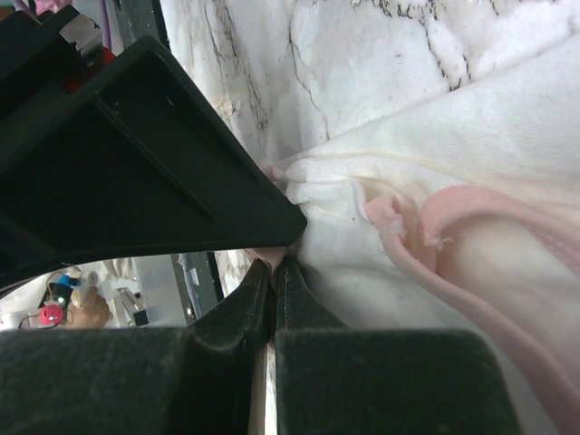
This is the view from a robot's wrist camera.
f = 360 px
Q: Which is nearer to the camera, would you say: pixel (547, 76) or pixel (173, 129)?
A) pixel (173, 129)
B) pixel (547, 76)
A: B
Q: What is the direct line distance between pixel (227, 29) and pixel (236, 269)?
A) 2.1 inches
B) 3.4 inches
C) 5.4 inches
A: C
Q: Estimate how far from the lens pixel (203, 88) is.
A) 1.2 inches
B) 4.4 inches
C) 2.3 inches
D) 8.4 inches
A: D
